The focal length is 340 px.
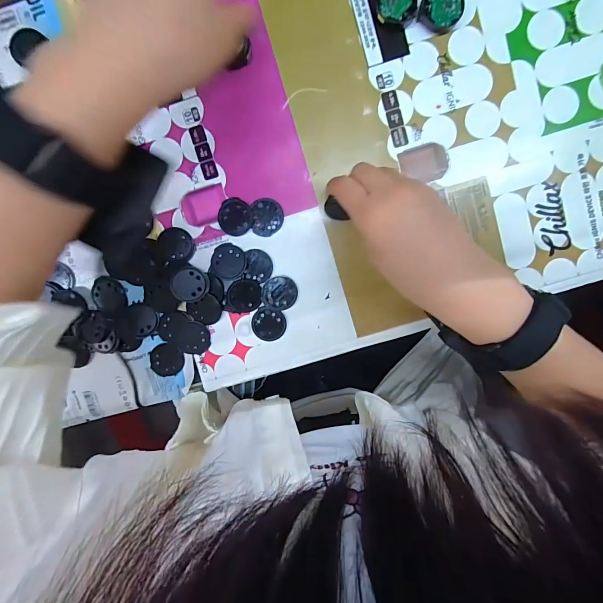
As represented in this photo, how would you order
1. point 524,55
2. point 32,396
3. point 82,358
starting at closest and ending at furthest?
point 32,396 < point 524,55 < point 82,358

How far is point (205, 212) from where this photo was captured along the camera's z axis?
0.288 meters

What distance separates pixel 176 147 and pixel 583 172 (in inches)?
13.08

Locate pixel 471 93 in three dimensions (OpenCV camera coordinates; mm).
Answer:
(134, -165, 255)

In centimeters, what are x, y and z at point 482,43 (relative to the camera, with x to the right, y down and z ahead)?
(14.0, -20.0, 24.9)

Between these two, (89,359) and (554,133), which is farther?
(89,359)

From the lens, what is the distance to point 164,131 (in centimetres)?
28.0

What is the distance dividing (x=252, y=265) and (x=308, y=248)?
1.96 inches

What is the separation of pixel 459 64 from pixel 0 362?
351mm

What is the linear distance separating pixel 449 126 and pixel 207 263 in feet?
0.741

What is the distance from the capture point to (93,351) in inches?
12.33

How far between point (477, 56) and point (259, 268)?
240 mm

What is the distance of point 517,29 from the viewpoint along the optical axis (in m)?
0.245

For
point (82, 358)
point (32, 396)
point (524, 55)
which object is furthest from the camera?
point (82, 358)

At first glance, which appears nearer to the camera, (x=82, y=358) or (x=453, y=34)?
(x=453, y=34)

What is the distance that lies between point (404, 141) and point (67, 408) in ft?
1.234

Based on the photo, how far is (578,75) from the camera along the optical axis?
0.807 ft

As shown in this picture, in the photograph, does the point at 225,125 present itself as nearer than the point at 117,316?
Yes

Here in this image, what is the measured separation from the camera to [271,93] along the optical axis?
0.879ft

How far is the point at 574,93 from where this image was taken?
0.248 meters

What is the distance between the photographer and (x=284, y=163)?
27.6cm

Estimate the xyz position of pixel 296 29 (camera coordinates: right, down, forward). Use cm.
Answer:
(-0.3, -21.9, 26.5)

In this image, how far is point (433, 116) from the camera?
0.260 m
